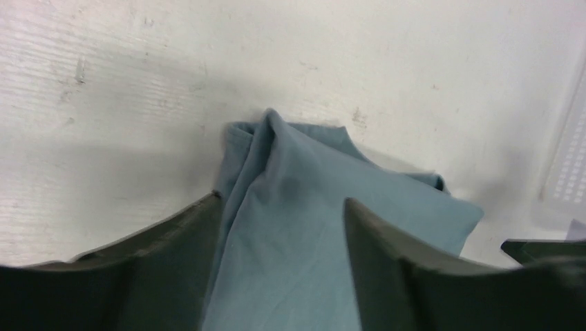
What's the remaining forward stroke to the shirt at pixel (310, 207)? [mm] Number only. 44
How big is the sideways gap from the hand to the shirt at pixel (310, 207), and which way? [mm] right by 20
